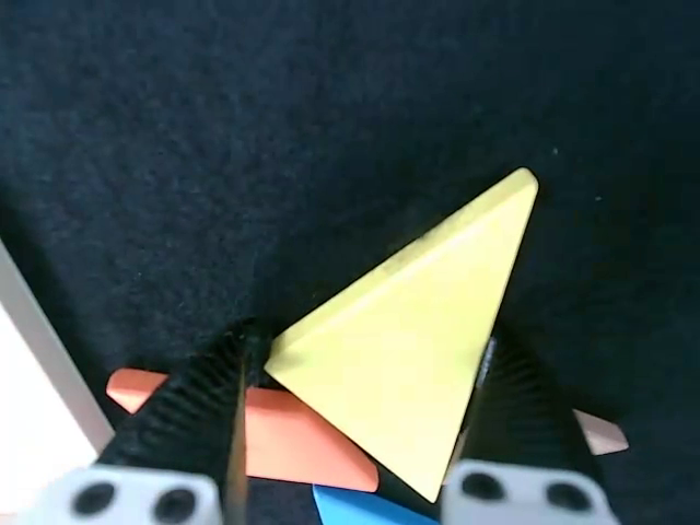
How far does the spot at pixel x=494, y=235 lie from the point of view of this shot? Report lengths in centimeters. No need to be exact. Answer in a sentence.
From the lens, the spot at pixel x=494, y=235 is about 9 cm away.
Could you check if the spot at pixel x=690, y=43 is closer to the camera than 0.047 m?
nope
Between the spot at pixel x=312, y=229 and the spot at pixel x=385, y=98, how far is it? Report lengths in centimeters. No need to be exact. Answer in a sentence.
The real-world distance between the spot at pixel x=385, y=98 and the spot at pixel x=312, y=229 is approximately 3 cm.
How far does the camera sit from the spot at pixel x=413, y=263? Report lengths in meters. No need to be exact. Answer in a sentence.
From the lens, the spot at pixel x=413, y=263 is about 0.10 m away.
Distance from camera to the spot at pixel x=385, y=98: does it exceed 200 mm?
nope
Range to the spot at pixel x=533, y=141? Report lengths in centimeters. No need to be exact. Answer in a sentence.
The depth of the spot at pixel x=533, y=141 is 9 cm.
